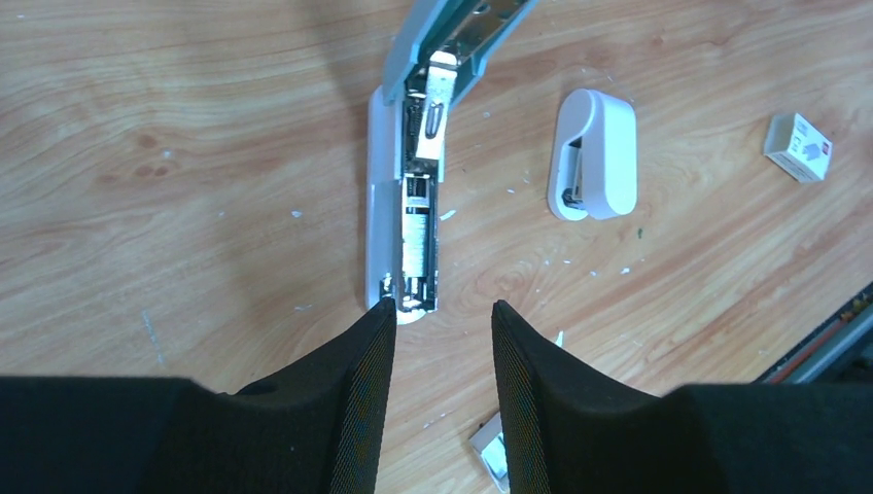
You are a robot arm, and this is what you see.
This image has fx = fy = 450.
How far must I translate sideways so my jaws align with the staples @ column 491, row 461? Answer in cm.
right 2.5 centimetres
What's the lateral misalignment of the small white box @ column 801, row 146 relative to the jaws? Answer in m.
right 0.253 metres
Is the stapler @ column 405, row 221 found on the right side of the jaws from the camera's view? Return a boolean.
false
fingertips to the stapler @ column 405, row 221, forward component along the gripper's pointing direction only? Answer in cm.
approximately 4.1 centimetres
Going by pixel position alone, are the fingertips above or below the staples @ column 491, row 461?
above
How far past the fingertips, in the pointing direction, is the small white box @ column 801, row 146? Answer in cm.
approximately 18.2 centimetres
